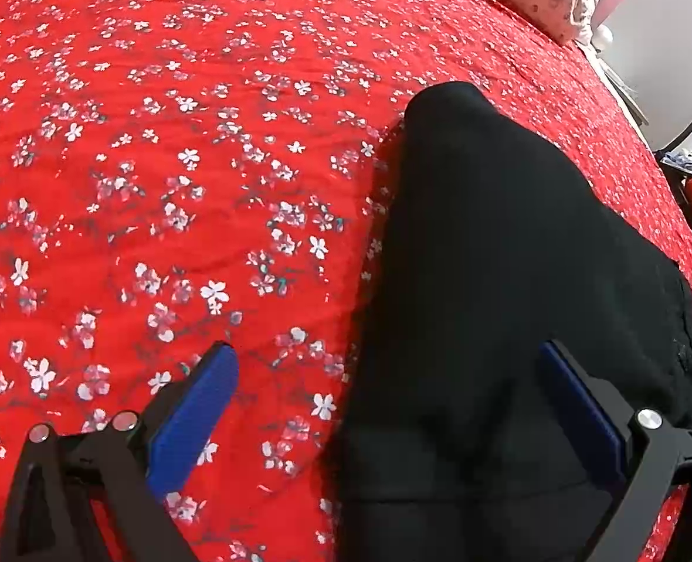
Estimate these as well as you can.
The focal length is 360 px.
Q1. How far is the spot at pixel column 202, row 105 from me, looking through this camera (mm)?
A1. roughly 161 millimetres

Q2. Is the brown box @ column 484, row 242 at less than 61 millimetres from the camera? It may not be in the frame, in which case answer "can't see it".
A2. can't see it

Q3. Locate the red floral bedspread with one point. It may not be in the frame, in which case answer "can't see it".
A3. column 155, row 155

